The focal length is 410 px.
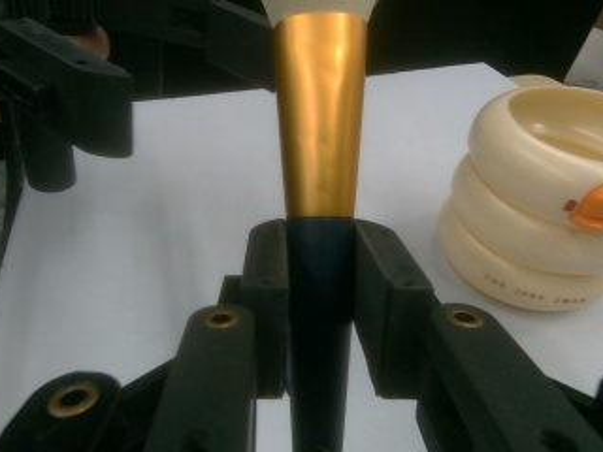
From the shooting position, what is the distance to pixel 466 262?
0.810 ft

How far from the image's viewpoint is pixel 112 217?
0.938ft

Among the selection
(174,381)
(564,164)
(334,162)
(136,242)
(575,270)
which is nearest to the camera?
(174,381)

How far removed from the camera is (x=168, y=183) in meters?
0.32

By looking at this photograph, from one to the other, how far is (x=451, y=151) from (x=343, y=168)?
0.31m

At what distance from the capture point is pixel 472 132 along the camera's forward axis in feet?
0.75

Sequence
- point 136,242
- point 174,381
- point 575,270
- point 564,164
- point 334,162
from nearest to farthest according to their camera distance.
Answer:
point 174,381
point 334,162
point 564,164
point 575,270
point 136,242

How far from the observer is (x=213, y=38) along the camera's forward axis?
0.16 metres

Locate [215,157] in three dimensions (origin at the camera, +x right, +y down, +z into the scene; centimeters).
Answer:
(-7.3, -5.8, 34.2)

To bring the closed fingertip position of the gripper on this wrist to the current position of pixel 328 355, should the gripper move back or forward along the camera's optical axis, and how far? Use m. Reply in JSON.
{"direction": "back", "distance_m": 0.023}

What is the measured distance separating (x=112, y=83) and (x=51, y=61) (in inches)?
0.57

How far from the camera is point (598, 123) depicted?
0.24 meters

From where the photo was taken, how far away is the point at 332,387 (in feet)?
0.30

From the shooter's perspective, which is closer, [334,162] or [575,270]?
[334,162]

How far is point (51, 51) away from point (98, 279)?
0.20 meters

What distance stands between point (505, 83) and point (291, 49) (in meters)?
0.46

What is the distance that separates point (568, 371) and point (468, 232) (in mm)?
87

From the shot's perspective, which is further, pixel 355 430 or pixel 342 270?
pixel 355 430

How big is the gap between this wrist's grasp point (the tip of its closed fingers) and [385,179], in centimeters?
23.1

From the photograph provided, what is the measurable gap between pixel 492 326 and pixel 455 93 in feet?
1.41

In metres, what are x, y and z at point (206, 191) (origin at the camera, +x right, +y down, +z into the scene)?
(-0.073, -0.027, 0.312)

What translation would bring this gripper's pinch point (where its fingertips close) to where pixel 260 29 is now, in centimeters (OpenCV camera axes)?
(-1.8, -8.2, 4.3)

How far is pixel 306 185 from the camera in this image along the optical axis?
0.08m

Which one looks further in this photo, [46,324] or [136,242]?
[136,242]

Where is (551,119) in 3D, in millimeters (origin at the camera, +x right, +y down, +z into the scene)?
(146, -62, 246)

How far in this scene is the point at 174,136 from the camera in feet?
1.19

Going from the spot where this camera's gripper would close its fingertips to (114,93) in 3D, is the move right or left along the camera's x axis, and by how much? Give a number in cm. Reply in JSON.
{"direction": "left", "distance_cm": 4.0}
